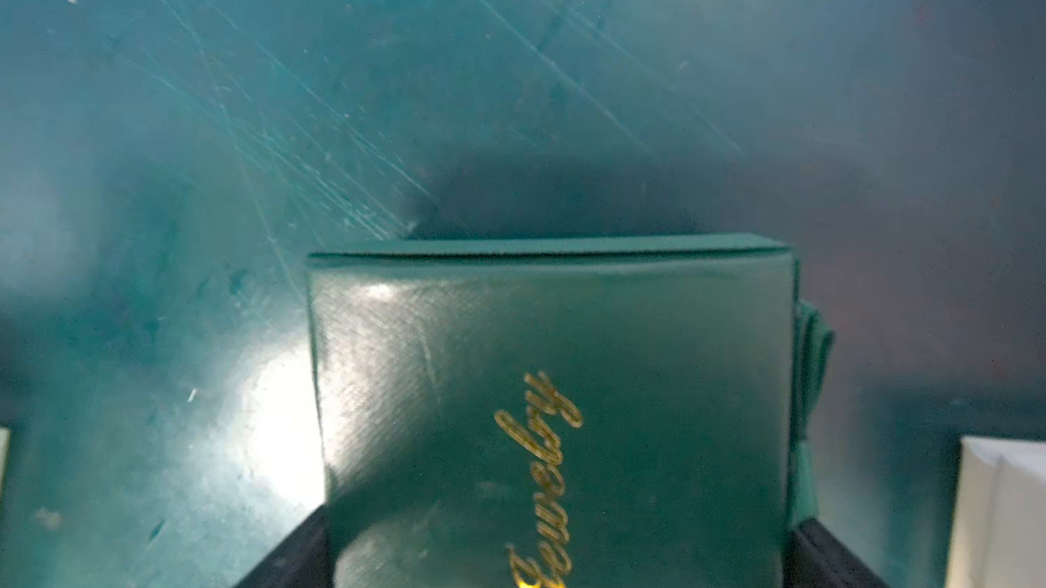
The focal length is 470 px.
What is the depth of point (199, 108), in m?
0.112
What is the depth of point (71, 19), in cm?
11.1
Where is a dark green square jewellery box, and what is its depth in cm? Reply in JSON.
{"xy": [566, 394], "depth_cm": 7.8}
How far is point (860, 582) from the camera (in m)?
0.073
